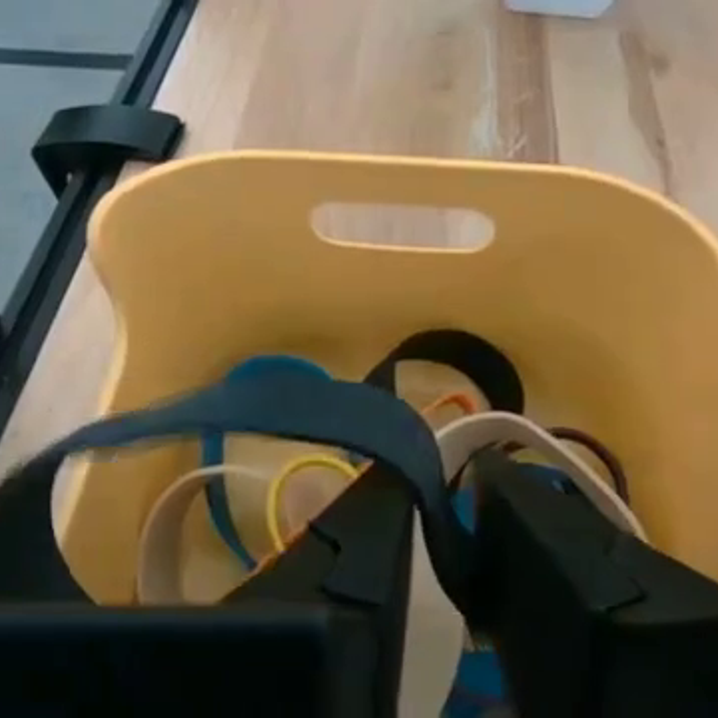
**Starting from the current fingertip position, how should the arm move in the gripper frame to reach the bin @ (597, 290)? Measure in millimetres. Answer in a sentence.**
To bring the fingertips to the bin, the gripper must move 47 mm to the right, 14 mm up and 70 mm forward.

